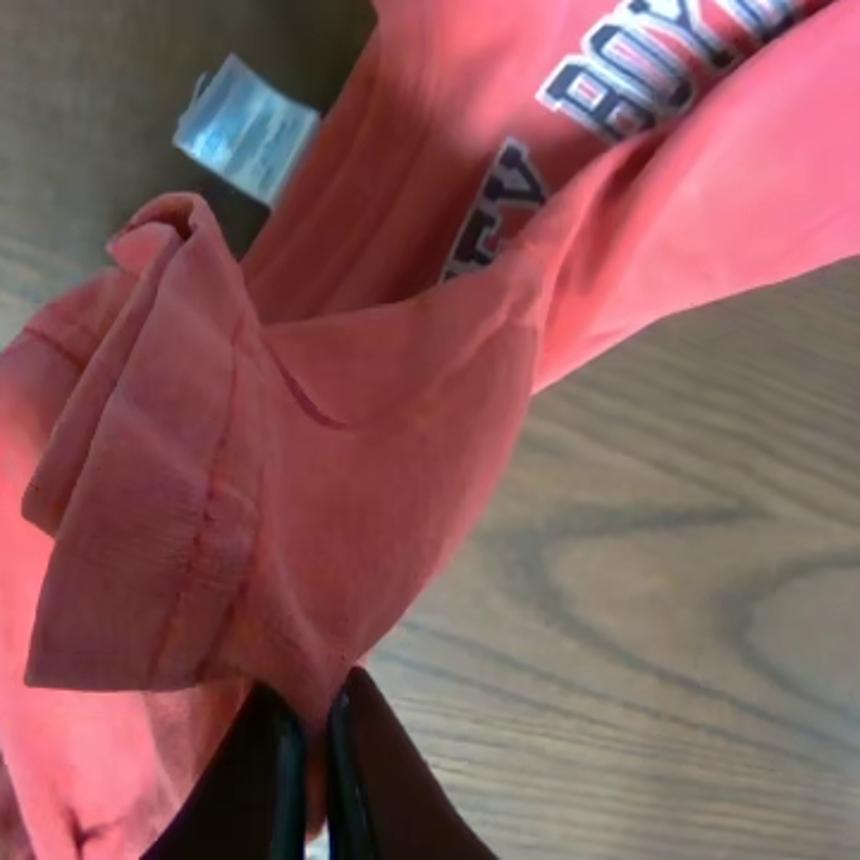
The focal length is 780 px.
Determine the physical width of the small white care label seen at column 244, row 127. -> 0.037 meters
